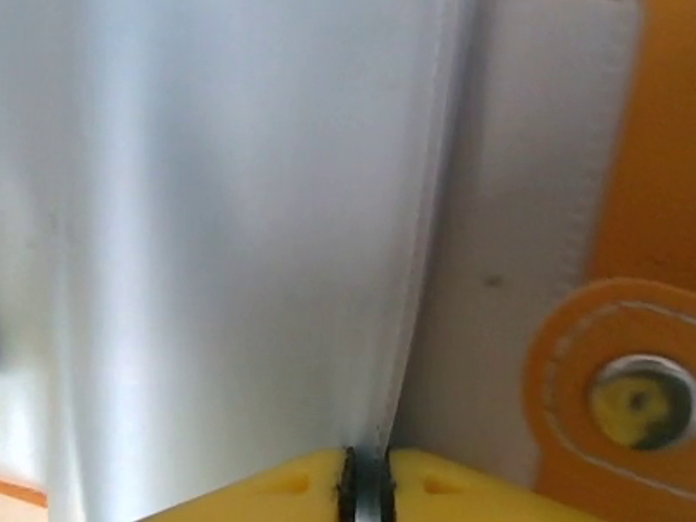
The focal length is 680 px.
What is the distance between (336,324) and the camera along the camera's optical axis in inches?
3.56

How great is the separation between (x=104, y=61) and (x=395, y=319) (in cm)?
5.1

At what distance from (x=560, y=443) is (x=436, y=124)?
4.0 centimetres

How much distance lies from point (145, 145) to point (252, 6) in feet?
0.080

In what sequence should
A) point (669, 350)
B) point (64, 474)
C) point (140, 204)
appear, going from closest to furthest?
point (669, 350) → point (140, 204) → point (64, 474)

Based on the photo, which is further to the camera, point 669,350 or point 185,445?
point 185,445

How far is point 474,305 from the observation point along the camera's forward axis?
0.287 ft

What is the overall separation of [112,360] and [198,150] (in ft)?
0.126

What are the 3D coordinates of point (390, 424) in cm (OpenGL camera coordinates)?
(0.6, -2.2, -9.2)

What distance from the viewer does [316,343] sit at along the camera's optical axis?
0.302 ft

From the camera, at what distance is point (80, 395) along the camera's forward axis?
112 mm

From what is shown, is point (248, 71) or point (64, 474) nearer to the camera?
point (248, 71)

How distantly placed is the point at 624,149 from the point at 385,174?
28mm

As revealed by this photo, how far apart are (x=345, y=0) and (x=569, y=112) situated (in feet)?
0.095

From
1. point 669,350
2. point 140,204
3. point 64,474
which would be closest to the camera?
point 669,350

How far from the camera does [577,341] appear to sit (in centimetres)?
7.6

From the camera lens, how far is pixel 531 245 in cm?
8.3

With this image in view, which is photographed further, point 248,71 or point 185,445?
point 185,445

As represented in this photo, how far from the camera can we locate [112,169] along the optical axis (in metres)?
0.094

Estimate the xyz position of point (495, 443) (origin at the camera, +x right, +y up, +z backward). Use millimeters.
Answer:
(20, -24, -91)

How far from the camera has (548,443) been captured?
0.267 ft

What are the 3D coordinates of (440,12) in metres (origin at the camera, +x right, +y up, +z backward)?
(0.010, 0.028, -0.075)

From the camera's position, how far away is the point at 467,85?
0.260 ft
